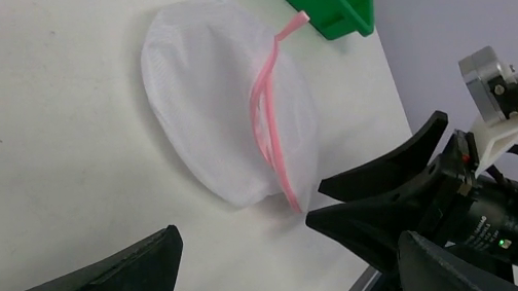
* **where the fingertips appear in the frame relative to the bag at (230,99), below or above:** below
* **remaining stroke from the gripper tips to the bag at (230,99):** 7.8 in
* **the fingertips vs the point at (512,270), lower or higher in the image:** higher
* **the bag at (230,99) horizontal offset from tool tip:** 2.4 in to the left
